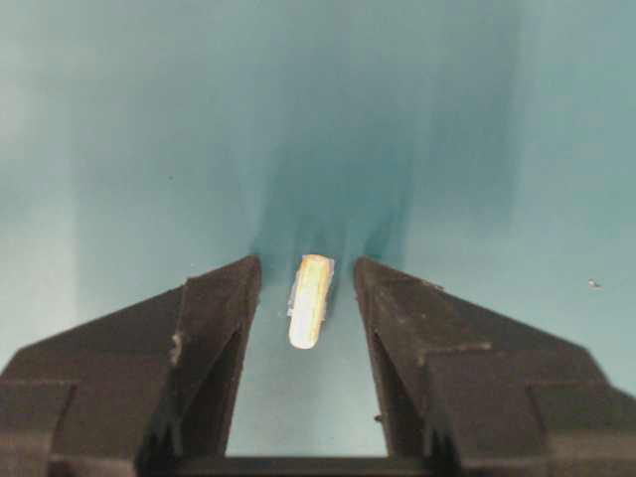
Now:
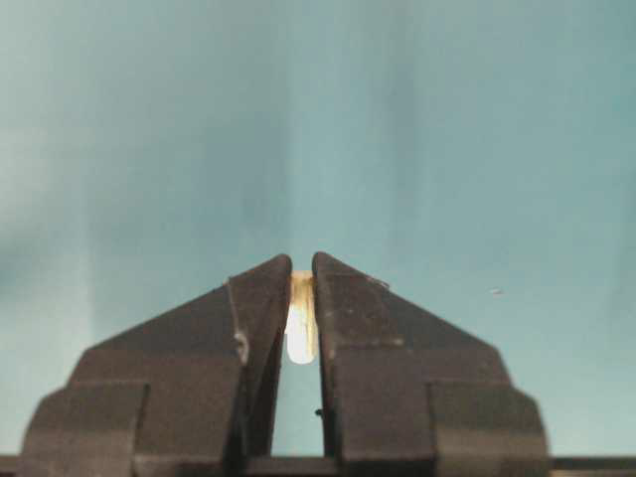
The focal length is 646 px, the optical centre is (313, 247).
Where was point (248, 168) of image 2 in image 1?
[286, 115]
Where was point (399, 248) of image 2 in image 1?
[475, 231]
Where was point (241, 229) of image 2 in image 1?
[273, 194]
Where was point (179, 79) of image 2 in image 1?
out of view
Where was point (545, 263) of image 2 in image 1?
out of view
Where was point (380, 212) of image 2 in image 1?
[454, 182]
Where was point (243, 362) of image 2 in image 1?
on the gripper
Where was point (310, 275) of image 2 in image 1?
moved
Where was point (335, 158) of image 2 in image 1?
[402, 108]
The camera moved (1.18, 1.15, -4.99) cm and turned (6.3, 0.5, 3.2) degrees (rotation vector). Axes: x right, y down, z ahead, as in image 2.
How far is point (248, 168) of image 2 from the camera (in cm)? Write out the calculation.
Match in image 1: (286, 115)
Lens distortion: small
Without the rotation = (286, 115) rotated by (-6.3, -0.5, -3.2) degrees = (276, 189)
Shift in x = 276 − 248 = 28 px
Pixels from centre = 276 − 313 = -37 px
Depth = (focal length × move right − pixels from centre × move ahead) ÷ shift = (646 × 1.18 − (-37) × (-4.99)) ÷ 28 = (762.28 − 184.63) ÷ 28 = 577.65 ÷ 28 = 20.6 cm
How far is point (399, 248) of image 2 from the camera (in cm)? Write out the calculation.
Match in image 1: (475, 231)
Lens distortion: small
Without the rotation = (475, 231) rotated by (-6.3, -0.5, -3.2) degrees = (470, 293)
Shift in x = 470 − 399 = 71 px
Pixels from centre = 470 − 313 = 157 px
Depth = (focal length × move right − pixels from centre × move ahead) ÷ shift = (646 × 1.18 − 157 × (-4.99)) ÷ 71 = (762.28 − (-783.43)) ÷ 71 = 1545.71 ÷ 71 = 21.8 cm
